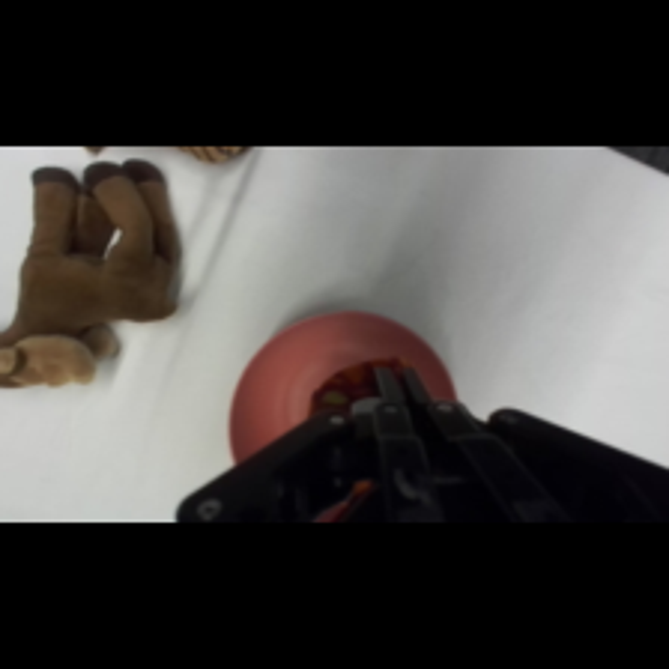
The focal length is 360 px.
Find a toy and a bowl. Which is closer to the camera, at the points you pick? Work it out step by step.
Toy: pixel (91, 276), depth ~ 25.9 cm
Bowl: pixel (285, 389), depth ~ 31.4 cm
Comparison: 25.9 < 31.4
Answer: toy
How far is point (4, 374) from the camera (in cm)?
25.5
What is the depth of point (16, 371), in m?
0.256
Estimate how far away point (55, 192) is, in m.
0.274
